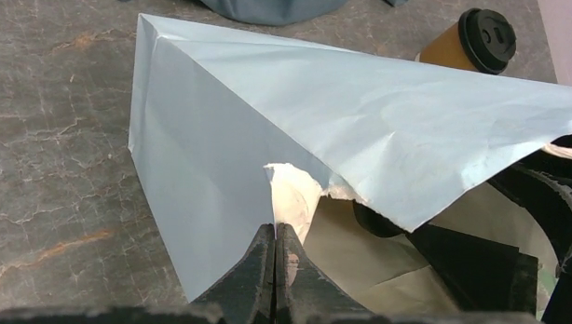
light blue paper bag pixel:
(271, 106)
